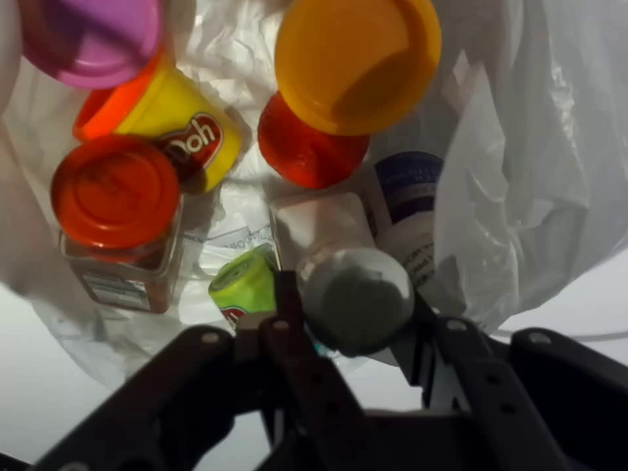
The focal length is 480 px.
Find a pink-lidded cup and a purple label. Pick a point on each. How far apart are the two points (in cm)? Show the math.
Pink-lidded cup: pixel (94, 45), depth ≈ 15.0 cm
Purple label: pixel (413, 180), depth ≈ 19.2 cm
Difference in the image plane ≈ 11.9 cm
Depth difference = 19.2 − 15.0 = 4.2 cm
Straight-line distance = √(difference in the image plane² + depth difference²) = √(11.9² + 4.2²) = 12.6 cm
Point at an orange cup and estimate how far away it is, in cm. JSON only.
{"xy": [356, 62], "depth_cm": 14.9}
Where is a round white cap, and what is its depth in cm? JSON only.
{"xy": [360, 288], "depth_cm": 13.6}
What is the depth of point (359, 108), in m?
0.156
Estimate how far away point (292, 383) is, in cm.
9.5
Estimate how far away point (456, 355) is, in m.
0.107
